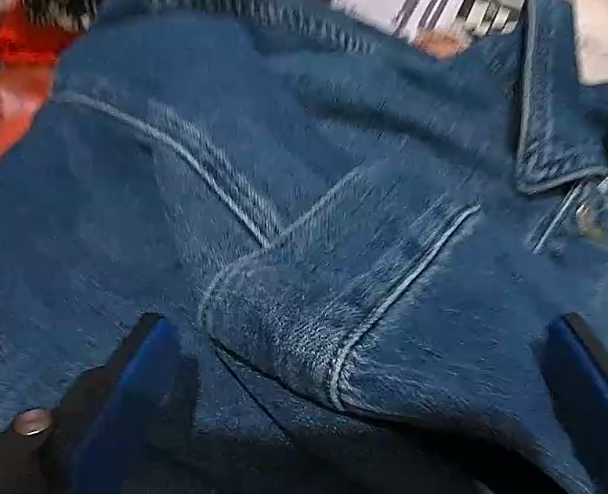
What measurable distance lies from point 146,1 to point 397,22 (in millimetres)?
168

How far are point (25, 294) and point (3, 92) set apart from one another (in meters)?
0.173

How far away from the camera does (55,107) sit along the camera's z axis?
190 mm

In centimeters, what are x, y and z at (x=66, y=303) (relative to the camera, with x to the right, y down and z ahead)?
(-8.0, 2.1, 14.9)

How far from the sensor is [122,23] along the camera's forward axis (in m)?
0.192

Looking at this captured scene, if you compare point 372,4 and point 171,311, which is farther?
point 372,4

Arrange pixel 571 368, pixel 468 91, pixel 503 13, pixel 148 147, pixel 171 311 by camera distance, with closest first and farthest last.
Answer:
pixel 571 368, pixel 171 311, pixel 148 147, pixel 468 91, pixel 503 13

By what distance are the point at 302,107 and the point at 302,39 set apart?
46 millimetres

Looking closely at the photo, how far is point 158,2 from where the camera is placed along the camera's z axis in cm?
20.1

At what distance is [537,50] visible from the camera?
0.599 feet

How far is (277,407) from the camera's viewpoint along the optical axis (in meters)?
0.125

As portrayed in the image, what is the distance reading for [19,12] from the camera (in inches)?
10.87

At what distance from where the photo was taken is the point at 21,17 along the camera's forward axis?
0.899 feet

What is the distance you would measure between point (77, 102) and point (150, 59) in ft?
0.124

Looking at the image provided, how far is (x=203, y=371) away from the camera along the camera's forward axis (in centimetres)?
13.5

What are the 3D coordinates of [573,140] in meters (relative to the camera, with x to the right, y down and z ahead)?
(0.117, -0.045, 0.183)

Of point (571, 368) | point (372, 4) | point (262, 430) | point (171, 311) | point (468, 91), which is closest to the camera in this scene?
point (571, 368)

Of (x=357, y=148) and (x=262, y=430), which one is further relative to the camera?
(x=357, y=148)

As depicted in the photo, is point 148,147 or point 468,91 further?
point 468,91

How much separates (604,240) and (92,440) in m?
0.214

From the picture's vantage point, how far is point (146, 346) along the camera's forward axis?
95mm

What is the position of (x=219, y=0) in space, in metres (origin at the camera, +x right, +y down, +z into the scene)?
(-0.043, -0.116, 0.208)

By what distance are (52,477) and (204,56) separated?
6.71 inches
